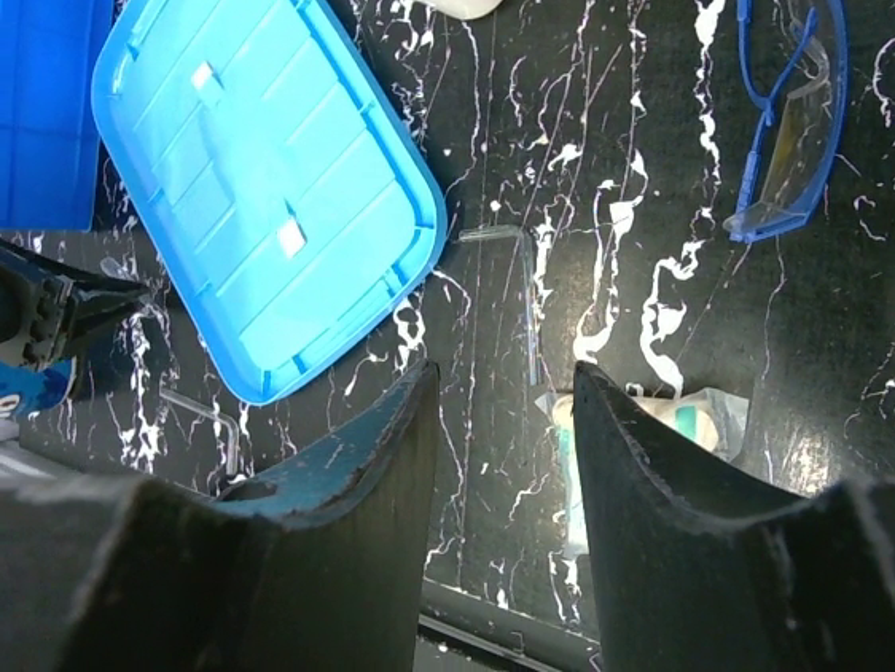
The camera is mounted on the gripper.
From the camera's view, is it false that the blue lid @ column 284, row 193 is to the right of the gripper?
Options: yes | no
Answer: yes
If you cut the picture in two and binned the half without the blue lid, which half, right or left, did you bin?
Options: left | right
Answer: right
